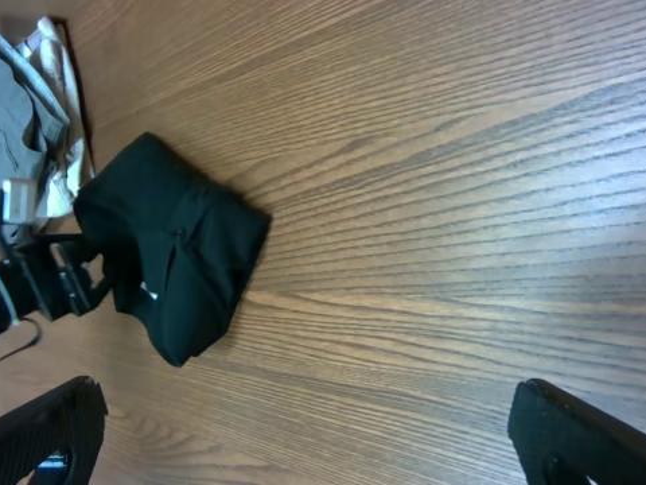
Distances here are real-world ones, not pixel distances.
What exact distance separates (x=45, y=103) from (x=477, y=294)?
0.564 meters

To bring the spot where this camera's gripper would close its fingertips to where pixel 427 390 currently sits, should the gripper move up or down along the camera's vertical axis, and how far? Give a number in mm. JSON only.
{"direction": "down", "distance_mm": 70}

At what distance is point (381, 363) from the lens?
332 millimetres

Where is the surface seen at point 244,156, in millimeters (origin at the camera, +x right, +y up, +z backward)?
(-74, 80, -406)

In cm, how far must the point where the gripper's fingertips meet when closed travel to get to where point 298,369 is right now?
29.6

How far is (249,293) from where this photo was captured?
0.410 meters

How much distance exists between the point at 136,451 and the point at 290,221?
15.33 inches

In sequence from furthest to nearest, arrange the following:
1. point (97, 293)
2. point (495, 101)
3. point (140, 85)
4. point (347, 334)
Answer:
point (140, 85) → point (97, 293) → point (347, 334) → point (495, 101)

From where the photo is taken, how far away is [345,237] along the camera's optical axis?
0.345m

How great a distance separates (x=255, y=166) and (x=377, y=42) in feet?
0.492

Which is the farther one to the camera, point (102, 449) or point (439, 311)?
point (102, 449)

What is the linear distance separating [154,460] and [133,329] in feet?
0.524

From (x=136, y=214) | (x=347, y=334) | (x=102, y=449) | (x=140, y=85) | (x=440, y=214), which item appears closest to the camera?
(x=440, y=214)

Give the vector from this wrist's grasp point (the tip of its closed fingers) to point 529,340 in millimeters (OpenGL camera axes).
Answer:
(130, -25, -176)

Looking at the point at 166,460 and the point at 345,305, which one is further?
the point at 166,460

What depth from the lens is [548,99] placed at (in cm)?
25.8

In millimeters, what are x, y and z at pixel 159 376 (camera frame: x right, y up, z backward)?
(-192, -157, -505)

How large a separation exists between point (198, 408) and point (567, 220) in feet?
1.296

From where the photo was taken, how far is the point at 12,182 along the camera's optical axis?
1.226 ft

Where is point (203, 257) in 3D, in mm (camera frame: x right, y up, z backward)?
(-107, -14, -390)

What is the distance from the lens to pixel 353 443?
1.151 ft

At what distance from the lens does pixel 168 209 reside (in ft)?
1.328

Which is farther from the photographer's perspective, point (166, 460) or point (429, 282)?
point (166, 460)

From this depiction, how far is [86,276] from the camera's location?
38.2 centimetres

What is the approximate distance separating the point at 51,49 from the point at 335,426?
589 millimetres

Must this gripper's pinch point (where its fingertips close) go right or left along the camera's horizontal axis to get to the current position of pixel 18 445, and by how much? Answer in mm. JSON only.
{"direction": "left", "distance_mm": 44}

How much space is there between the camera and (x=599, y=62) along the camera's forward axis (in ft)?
0.797
